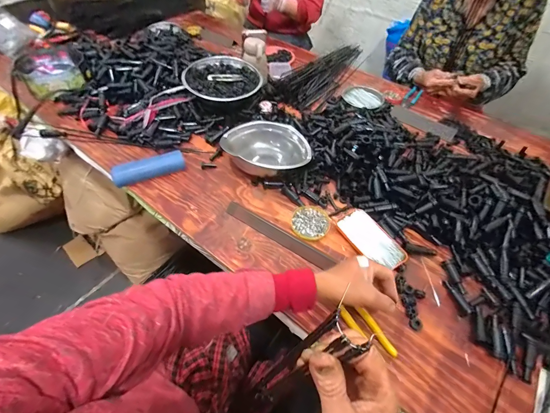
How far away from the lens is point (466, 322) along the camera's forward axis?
0.487m

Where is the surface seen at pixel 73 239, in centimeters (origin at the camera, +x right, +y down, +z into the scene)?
(-101.6, 16.8, 137.3)

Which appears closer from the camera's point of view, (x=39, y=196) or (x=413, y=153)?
(x=413, y=153)

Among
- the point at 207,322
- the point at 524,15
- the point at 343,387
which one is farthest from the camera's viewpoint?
the point at 524,15

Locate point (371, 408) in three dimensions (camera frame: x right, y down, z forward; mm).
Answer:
(76, 159, 214)

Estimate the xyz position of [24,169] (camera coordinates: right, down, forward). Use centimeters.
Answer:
(-91.4, -13.5, 99.8)

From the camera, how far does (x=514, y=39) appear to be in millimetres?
981

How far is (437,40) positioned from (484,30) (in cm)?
14.5

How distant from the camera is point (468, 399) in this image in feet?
1.345

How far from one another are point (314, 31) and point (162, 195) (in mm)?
1798

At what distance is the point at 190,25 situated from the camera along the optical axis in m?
1.243

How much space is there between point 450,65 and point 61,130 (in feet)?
4.451

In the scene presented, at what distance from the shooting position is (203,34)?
121.8cm

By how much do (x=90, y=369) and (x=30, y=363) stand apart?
0.149ft

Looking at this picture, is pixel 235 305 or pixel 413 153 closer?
pixel 235 305

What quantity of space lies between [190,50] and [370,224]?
99.0 cm

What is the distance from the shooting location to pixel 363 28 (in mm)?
1746

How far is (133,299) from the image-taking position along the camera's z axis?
0.305m

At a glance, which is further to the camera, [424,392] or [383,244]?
[383,244]

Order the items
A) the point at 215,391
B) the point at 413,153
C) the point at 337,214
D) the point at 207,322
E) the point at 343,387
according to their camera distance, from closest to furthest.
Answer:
the point at 343,387
the point at 207,322
the point at 215,391
the point at 337,214
the point at 413,153

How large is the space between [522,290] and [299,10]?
137.2 centimetres

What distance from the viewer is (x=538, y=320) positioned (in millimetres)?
485

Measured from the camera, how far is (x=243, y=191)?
0.654 metres
